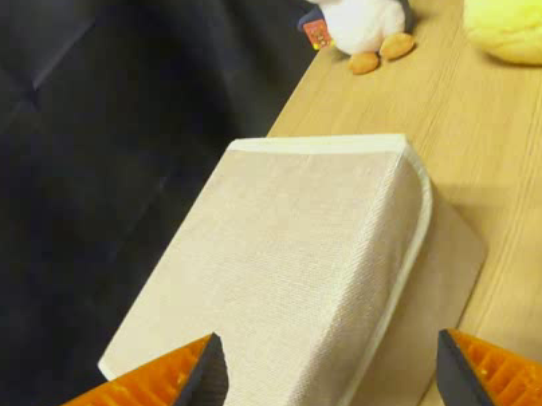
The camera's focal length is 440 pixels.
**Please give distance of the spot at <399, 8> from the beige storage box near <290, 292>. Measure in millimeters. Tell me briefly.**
Between the spot at <399, 8> and the beige storage box near <290, 292>, the distance is 536 mm.

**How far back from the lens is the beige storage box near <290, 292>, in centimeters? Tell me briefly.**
The beige storage box near <290, 292> has a depth from the camera of 24.9 cm.

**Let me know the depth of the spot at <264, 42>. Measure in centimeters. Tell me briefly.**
Looking through the camera, the spot at <264, 42> is about 104.8 cm away.

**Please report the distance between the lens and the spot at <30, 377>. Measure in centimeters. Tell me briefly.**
In this image, the depth of the spot at <30, 377> is roughly 87.3 cm.

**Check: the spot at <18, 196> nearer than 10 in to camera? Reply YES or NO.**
NO

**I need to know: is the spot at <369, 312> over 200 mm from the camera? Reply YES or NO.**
YES

